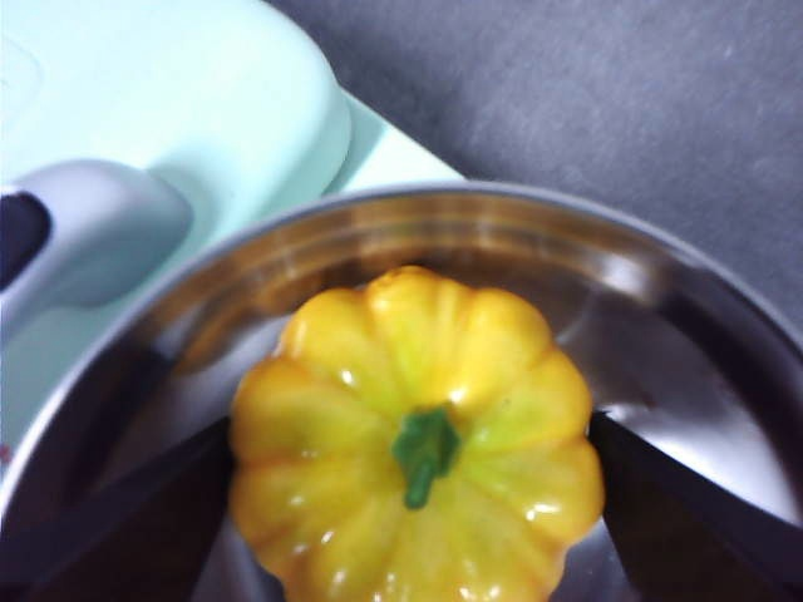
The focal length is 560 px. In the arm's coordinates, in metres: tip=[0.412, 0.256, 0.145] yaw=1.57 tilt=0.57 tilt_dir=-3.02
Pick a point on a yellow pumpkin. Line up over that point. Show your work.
Yellow pumpkin: pixel (414, 364)
Going straight down, the gripper lands at: (415, 435)
Gap right in the picture ≈ 0.001 m
Gap up in the picture ≈ 0.014 m
Picture right, in the arm's axes = (cos(yaw), sin(yaw)) = (cos(1.57), sin(1.57)) = (0.001, 1.000)
Picture up, in the arm's axes = (-sin(yaw), cos(yaw)) = (-1.000, 0.001)
Move = gap right · picture right + gap up · picture up = 0.001 · (0.001, 1.000) + 0.014 · (-1.000, 0.001) = (-0.014, 0.001) m
New position = tip + move = (0.412, 0.256) + (-0.014, 0.001) = (0.398, 0.257) m
Length of the move = √((-0.014)² + 0.001²) = 0.014 m
Lined up before moving (within 0.02 m)? 0.014 < 0.02, so yes
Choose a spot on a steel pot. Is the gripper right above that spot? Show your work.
Steel pot: pixel (502, 240)
Going straight down, the gripper lands at: (415, 435)
Gap right in the picture ≈ 0.018 m
Gap up in the picture ≈ 0.039 m
Picture right, in the arm's axes = (cos(yaw), sin(yaw)) = (cos(1.57), sin(1.57)) = (0.001, 1.000)
Picture up, in the arm's axes = (-sin(yaw), cos(yaw)) = (-1.000, 0.001)
Move = gap right · picture right + gap up · picture up = 0.018 · (0.001, 1.000) + 0.039 · (-1.000, 0.001) = (-0.039, 0.018) m
New position = tip + move = (0.412, 0.256) + (-0.039, 0.018) = (0.373, 0.274) m
Length of the move = √((-0.039)² + 0.018²) = 0.043 m
Lined up (within 0.02 m)? 0.043 ≥ 0.02, so no
